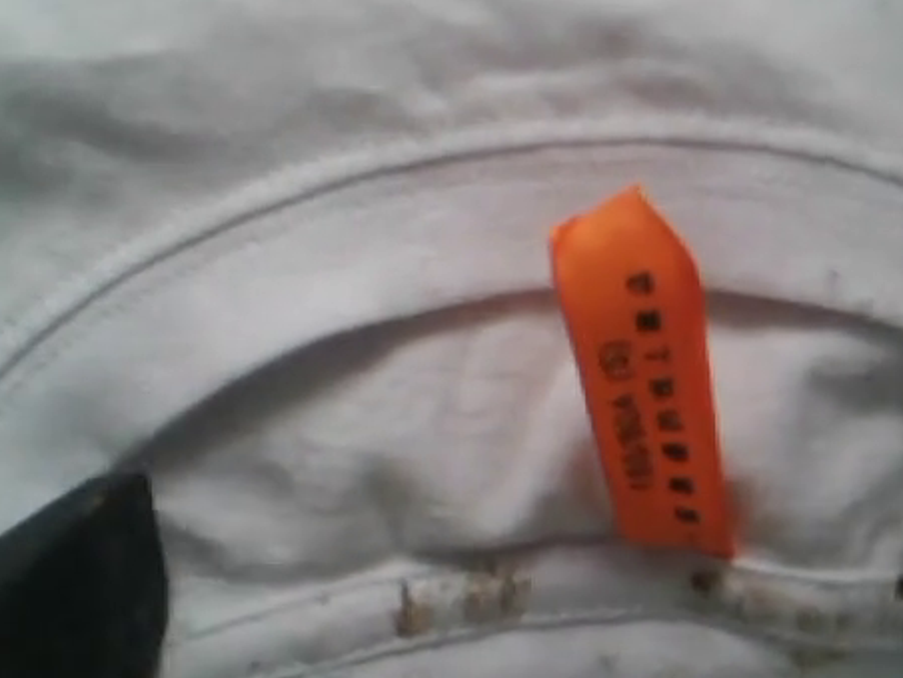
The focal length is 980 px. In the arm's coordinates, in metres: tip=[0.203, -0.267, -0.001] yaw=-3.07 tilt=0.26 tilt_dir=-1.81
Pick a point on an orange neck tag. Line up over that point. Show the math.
Orange neck tag: pixel (648, 381)
Where the gripper would land: (545, 530)
Offset right in the picture ≈ 0.010 m
Offset up in the picture ≈ 0.022 m
Picture right, in the arm's axes = (cos(yaw), sin(yaw)) = (cos(-3.07), sin(-3.07)) = (-0.997, -0.072)
Picture up, in the arm's axes = (-sin(yaw), cos(yaw)) = (0.072, -0.997)
Move = offset right · picture right + offset up · picture up = 0.010 · (-0.997, -0.072) + 0.022 · (0.072, -0.997) = (-0.008, -0.023) m
New position = tip + move = (0.203, -0.267) + (-0.008, -0.023) = (0.195, -0.290) m
Distance to move = √((-0.008)² + (-0.023)²) = 0.024 m
Lined up before the move (within 0.02 m)? 0.024 ≥ 0.02, so no
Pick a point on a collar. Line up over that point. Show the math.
Collar: pixel (500, 599)
Where the gripper would land: (545, 530)
Offset right in the picture ≈ -0.005 m
Offset up in the picture ≈ -0.010 m
Picture right, in the arm's axes = (cos(yaw), sin(yaw)) = (cos(-3.07), sin(-3.07)) = (-0.997, -0.072)
Picture up, in the arm's axes = (-sin(yaw), cos(yaw)) = (0.072, -0.997)
Move = offset right · picture right + offset up · picture up = -0.005 · (-0.997, -0.072) + (-0.010) · (0.072, -0.997) = (0.004, 0.010) m
New position = tip + move = (0.203, -0.267) + (0.004, 0.010) = (0.207, -0.257) m
Distance to move = √(0.004² + 0.010²) = 0.011 m
Lined up before the move (within 0.02 m)? 0.011 < 0.02, so yes
